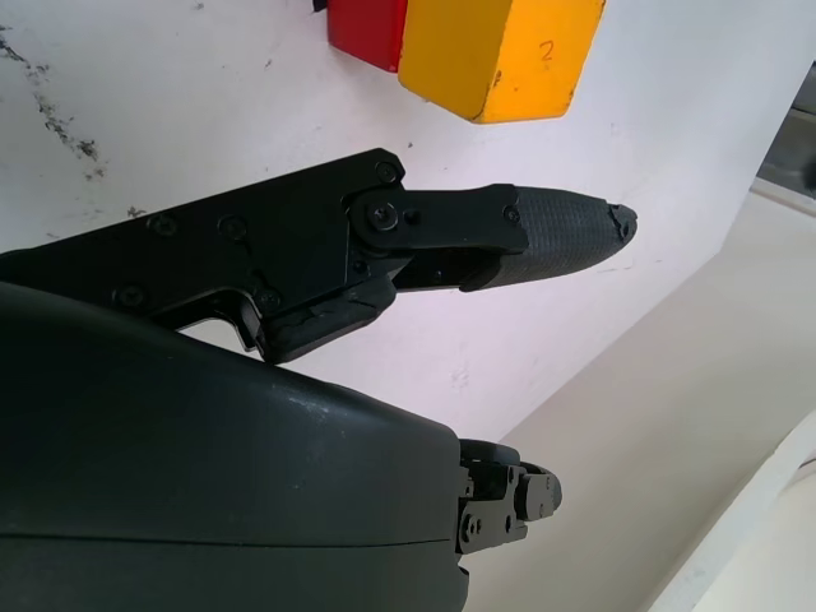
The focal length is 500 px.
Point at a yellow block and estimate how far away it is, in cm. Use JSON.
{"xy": [500, 54], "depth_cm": 16.4}
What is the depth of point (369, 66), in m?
0.239
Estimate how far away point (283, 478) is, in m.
0.067
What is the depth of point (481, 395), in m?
0.553
